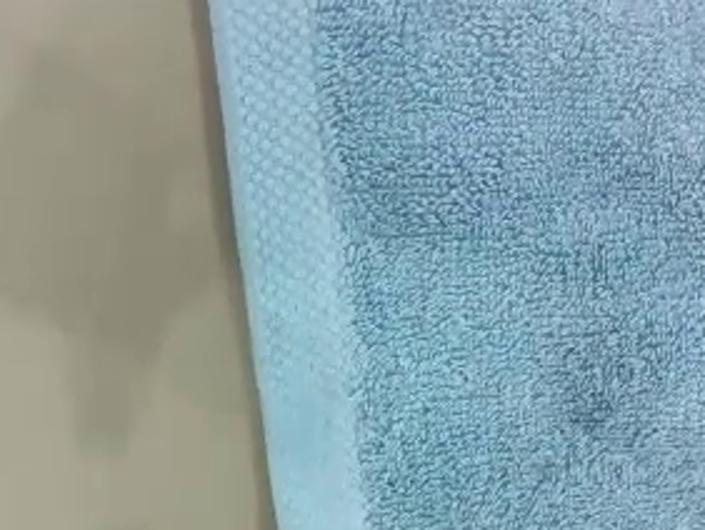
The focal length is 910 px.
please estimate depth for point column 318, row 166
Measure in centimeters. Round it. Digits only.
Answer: 16
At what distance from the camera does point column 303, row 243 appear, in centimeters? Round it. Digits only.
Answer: 17
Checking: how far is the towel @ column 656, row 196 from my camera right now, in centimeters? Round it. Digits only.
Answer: 18
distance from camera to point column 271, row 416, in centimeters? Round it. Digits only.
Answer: 17
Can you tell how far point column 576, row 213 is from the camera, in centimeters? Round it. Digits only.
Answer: 17
